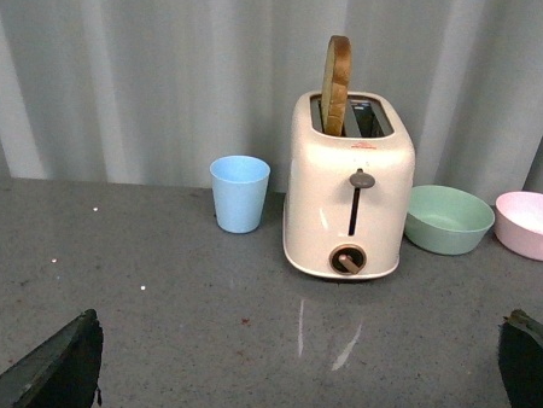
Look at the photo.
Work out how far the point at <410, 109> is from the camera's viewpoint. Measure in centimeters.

69.3 centimeters.

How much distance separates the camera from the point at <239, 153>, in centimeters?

72.7 centimeters.

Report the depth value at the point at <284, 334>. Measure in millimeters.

483 millimeters.

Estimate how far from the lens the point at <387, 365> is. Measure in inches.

17.9 inches.

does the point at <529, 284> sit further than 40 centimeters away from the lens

Yes.

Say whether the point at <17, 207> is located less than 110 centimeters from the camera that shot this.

Yes.

